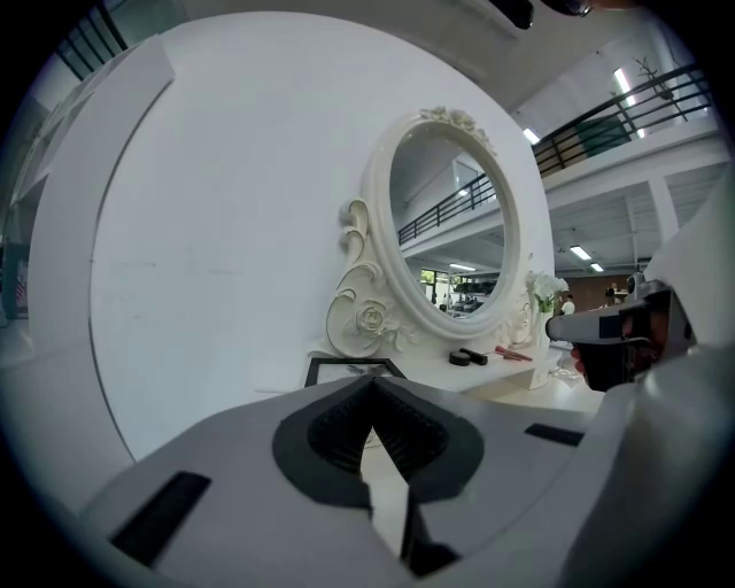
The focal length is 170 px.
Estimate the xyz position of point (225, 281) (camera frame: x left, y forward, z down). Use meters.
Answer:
(0.306, 0.306, -0.021)

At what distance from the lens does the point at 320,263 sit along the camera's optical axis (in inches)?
13.92

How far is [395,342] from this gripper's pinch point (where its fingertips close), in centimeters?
25.3

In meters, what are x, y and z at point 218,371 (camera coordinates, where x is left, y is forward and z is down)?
(0.342, 0.298, 0.180)

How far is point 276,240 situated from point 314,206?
11.0 centimetres

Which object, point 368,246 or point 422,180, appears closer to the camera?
point 368,246

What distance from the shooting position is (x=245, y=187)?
0.307 m

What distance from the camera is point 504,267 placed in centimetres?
48.0

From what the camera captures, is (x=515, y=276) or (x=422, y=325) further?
(x=515, y=276)

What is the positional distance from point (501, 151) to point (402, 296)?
75.9 centimetres

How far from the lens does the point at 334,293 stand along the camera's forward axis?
1.037 feet

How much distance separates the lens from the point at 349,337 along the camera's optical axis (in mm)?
325

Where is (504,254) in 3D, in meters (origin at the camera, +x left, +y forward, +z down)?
(-0.447, 0.487, -0.126)

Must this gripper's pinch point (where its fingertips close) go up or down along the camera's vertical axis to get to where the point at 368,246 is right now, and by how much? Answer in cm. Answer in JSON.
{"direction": "up", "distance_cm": 14.2}

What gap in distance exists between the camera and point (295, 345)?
342 mm

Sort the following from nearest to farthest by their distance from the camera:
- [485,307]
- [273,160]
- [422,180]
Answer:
[273,160] → [422,180] → [485,307]

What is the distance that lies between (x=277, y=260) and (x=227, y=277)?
4.59 inches

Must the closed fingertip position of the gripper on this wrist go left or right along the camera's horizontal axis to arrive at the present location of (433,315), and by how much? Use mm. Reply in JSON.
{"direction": "right", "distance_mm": 128}

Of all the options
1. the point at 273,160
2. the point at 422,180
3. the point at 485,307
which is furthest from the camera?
the point at 485,307

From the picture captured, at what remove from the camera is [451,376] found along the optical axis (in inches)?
11.72

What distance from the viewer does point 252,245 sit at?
31.9cm

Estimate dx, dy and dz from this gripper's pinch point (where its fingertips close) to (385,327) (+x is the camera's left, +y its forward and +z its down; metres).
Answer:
(-0.022, 0.228, 0.018)

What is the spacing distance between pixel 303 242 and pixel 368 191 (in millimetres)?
170

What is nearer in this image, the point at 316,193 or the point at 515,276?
the point at 316,193

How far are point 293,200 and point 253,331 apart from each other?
0.965 ft

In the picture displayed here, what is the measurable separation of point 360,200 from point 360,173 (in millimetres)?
120

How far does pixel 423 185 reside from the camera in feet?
1.304
